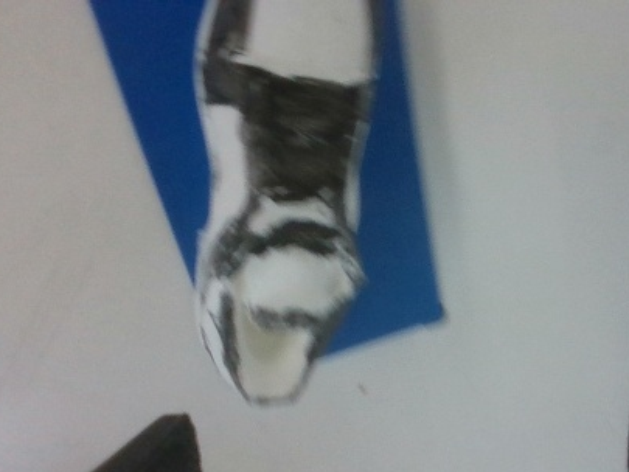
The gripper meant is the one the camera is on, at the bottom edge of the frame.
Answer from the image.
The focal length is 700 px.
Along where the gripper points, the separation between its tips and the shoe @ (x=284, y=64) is 4.6 inches.
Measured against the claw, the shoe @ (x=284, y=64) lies left.
